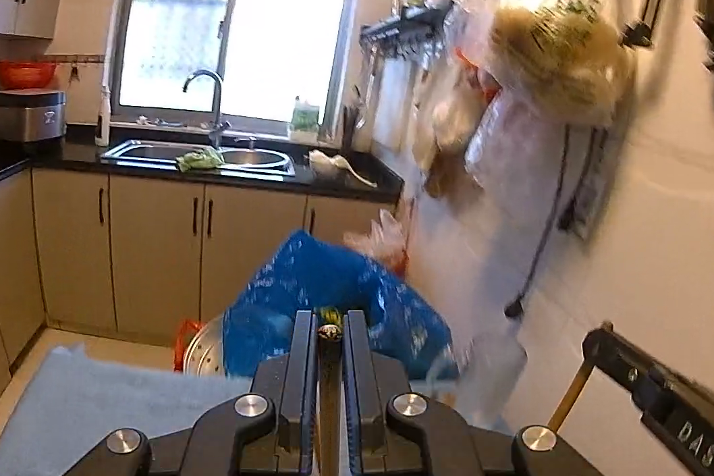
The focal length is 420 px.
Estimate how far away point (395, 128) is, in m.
1.574
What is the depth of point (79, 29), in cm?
159.0
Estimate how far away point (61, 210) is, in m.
1.342
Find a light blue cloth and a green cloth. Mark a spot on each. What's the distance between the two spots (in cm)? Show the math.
Light blue cloth: at (75, 401), depth ~ 43.7 cm
Green cloth: at (203, 160), depth ~ 142.6 cm
Offset in the image plane ~ 46.0 cm
Depth offset = 142.6 - 43.7 = 98.9 cm
Straight-line distance = sqrt(offset in the image plane**2 + depth offset**2) = sqrt(46.0**2 + 98.9**2) = 109.1 cm
